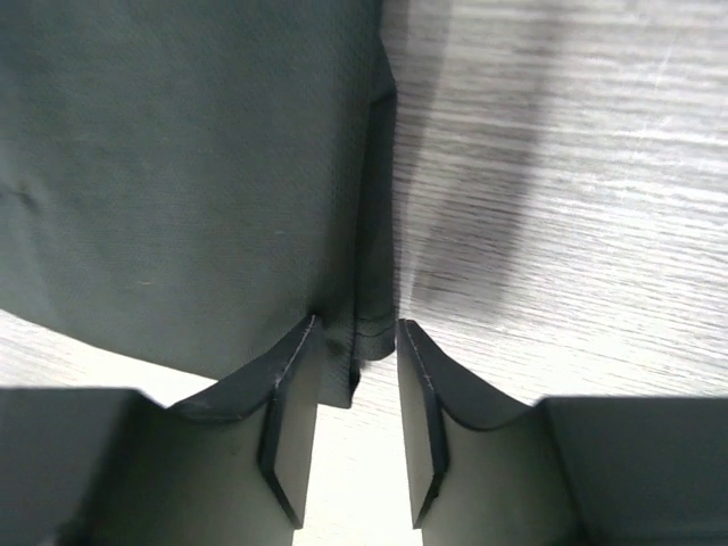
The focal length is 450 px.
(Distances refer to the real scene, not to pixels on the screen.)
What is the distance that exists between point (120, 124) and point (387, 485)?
193 millimetres

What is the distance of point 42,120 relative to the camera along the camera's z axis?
0.156 metres

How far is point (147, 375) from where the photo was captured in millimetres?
239

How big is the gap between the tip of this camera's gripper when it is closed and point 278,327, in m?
0.034

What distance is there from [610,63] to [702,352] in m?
0.089

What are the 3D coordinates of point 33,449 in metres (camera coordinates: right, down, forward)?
(-0.024, 0.013, 0.032)

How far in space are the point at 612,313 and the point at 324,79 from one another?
0.357ft

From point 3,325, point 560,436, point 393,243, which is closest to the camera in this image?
point 560,436

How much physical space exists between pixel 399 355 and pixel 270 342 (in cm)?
5.5

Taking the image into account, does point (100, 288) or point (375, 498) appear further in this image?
point (375, 498)

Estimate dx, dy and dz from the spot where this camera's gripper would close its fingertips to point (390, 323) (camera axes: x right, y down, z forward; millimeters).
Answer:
(12, 0, 11)

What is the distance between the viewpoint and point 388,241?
145 mm

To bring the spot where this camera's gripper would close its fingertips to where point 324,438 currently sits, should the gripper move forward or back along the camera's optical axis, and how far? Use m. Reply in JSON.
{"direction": "forward", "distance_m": 0.066}

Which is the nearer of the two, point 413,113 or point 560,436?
point 560,436

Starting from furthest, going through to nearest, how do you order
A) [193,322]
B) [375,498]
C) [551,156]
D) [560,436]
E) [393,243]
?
[375,498] → [193,322] → [393,243] → [551,156] → [560,436]

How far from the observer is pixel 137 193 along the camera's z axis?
0.158 metres

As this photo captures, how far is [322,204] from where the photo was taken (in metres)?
0.137

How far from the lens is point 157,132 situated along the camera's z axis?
144mm

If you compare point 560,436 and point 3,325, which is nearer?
point 560,436

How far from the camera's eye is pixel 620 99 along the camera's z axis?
106 millimetres

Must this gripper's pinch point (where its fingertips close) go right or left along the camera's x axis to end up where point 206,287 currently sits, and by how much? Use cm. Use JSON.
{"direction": "left", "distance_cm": 5.8}

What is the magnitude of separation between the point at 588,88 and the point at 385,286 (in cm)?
8.2

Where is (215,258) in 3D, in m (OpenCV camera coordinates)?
(-0.054, -0.005, 0.161)

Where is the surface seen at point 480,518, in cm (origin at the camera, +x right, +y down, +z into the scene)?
(1.5, 3.1, 5.6)

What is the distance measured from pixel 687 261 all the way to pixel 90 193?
0.197 metres

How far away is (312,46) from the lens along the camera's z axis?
11.7 centimetres

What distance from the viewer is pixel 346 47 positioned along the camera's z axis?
11.5 cm
